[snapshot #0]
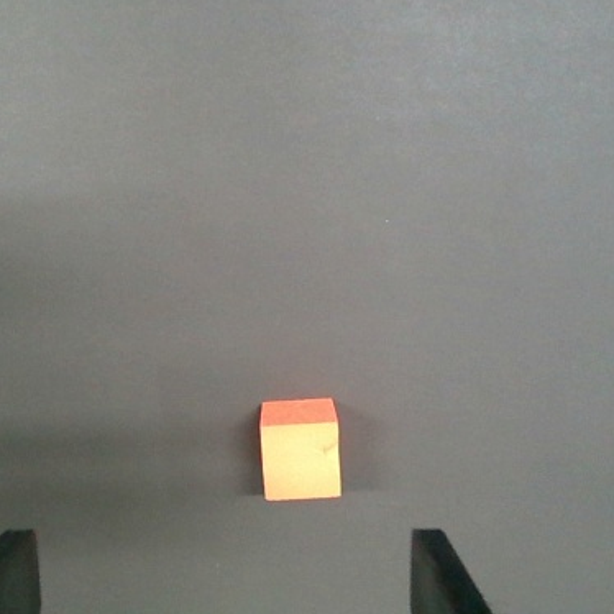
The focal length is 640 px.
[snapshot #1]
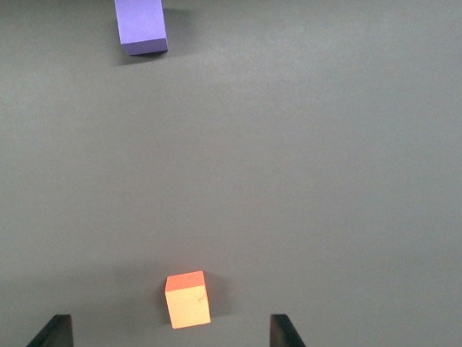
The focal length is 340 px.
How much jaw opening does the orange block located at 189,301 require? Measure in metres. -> 0.064 m
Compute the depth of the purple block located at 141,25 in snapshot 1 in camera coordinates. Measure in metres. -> 0.445 m
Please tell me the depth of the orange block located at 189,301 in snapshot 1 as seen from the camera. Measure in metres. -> 0.512 m
